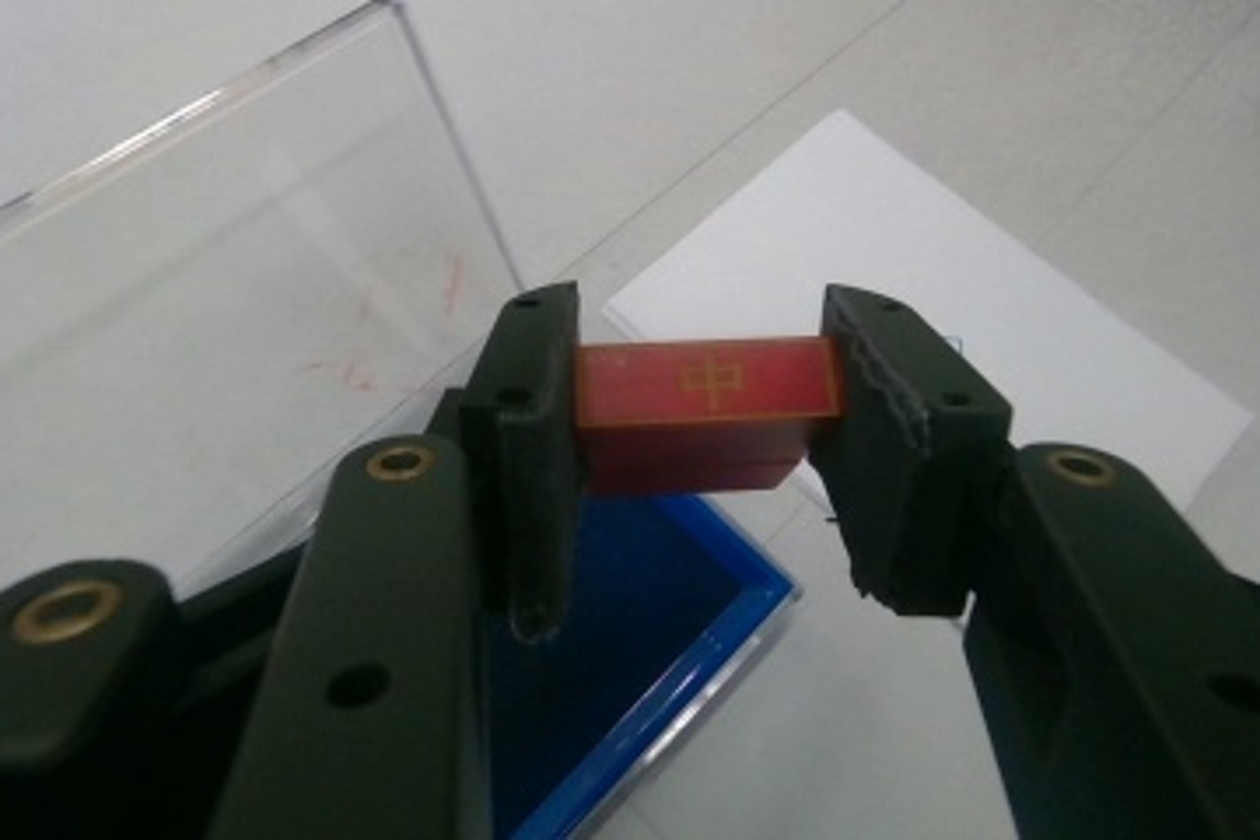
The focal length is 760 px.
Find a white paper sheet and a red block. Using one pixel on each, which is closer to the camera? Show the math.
White paper sheet: pixel (841, 218), depth ≈ 22.8 cm
Red block: pixel (701, 411), depth ≈ 9.6 cm
Comparison: 9.6 < 22.8
Answer: red block
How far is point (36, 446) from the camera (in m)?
0.184
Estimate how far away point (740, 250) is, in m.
0.221
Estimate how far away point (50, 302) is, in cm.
19.9
